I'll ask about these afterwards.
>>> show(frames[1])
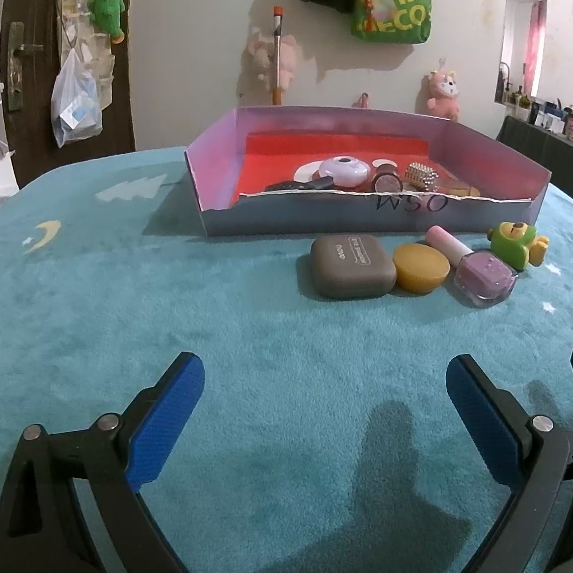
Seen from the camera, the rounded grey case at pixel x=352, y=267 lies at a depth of 6.9 inches.
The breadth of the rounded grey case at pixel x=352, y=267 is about 1.9 inches.
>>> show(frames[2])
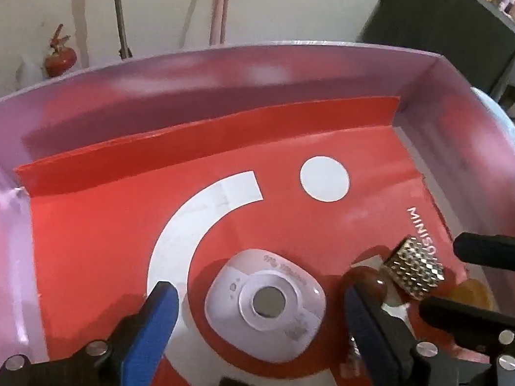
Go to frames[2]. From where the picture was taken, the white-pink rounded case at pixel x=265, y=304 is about 4.8 inches away.
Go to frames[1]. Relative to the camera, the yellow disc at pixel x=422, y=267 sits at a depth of 7.2 inches.
